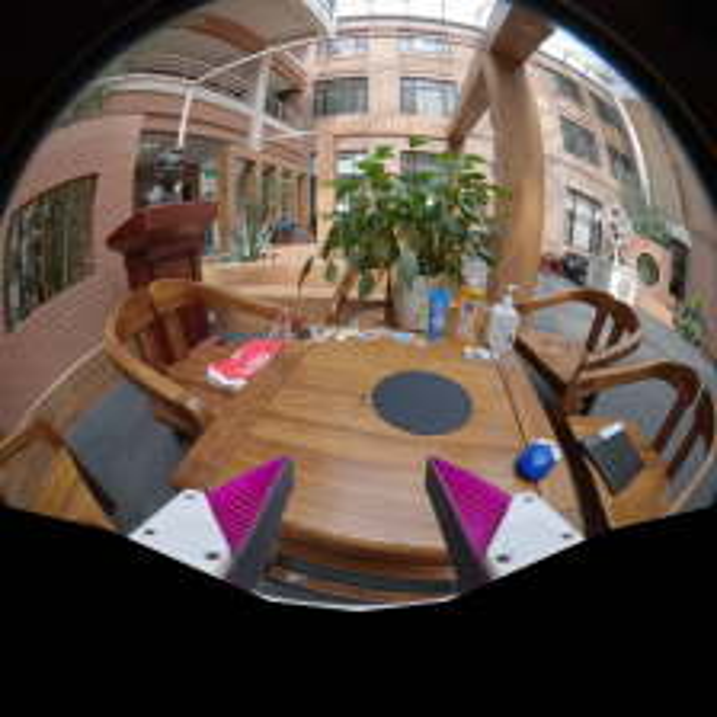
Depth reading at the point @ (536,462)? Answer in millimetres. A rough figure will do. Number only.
364
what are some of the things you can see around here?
wooden table, chairs, leafy plant, bottles, red and white bag, bust
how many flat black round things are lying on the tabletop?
just one
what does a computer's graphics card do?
it processes and renders the images that get shown on the screen.
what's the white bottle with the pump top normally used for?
it's normally used for dispensing a liquid like soap or lotion by pressing the pump.
